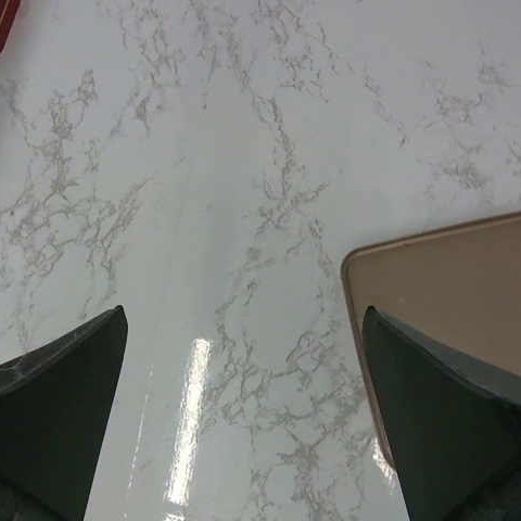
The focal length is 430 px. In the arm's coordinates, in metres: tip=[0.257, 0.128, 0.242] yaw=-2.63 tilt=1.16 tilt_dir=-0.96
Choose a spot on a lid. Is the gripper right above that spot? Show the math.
Lid: pixel (478, 293)
Where the gripper would land: (306, 359)
Error right in the image ≈ 0.143 m
Error up in the image ≈ 0.048 m
Image right, in the arm's axes = (cos(yaw), sin(yaw)) = (cos(-2.63), sin(-2.63)) = (-0.872, -0.490)
Image up, in the arm's axes = (-sin(yaw), cos(yaw)) = (0.490, -0.872)
Move = error right · image right + error up · image up = 0.143 · (-0.872, -0.490) + 0.048 · (0.490, -0.872) = (-0.101, -0.112) m
Target = tip + move = (0.257, 0.128) + (-0.101, -0.112) = (0.156, 0.016) m
Length of the move = √((-0.101)² + (-0.112)²) = 0.151 m
Lined up (within 0.02 m)? 0.151 ≥ 0.02, so no
